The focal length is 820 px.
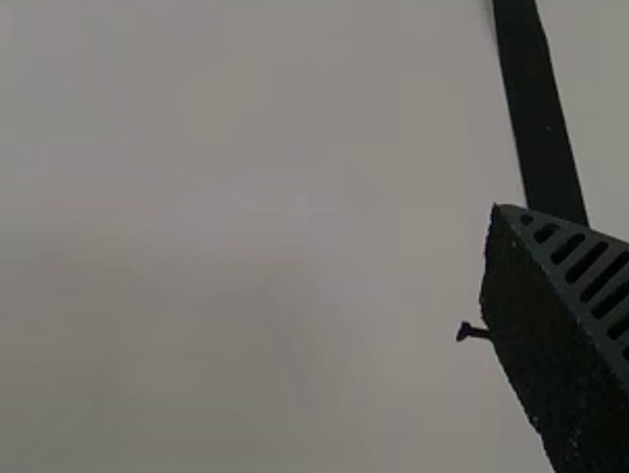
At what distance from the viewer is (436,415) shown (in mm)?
289

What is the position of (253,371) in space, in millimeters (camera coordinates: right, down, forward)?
(-23, 49, 296)

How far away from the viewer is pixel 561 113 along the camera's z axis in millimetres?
381

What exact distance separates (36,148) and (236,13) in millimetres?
127

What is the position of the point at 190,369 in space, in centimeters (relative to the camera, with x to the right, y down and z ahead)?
(-4.5, 4.8, 29.5)

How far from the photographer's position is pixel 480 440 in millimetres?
284

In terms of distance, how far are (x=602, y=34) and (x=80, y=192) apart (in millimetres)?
267

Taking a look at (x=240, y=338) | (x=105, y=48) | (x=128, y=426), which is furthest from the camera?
(x=105, y=48)

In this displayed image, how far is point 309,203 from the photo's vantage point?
344mm

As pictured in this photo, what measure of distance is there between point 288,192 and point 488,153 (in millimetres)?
91

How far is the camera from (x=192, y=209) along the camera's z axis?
339 mm

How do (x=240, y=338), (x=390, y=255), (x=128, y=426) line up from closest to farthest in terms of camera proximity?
(x=128, y=426), (x=240, y=338), (x=390, y=255)

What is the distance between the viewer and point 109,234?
0.329m

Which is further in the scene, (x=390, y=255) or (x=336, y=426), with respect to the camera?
(x=390, y=255)

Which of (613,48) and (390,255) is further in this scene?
(613,48)

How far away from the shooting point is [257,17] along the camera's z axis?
1.360 feet

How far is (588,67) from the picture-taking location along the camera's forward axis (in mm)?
401

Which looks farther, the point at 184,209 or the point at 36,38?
the point at 36,38

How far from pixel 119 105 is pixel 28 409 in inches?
5.98

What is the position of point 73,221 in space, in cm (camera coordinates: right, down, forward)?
(-9.9, -0.6, 33.2)

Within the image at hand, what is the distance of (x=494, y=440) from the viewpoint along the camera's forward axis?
28.5 cm

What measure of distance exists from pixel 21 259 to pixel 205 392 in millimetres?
96

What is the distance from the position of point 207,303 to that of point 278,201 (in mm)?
57
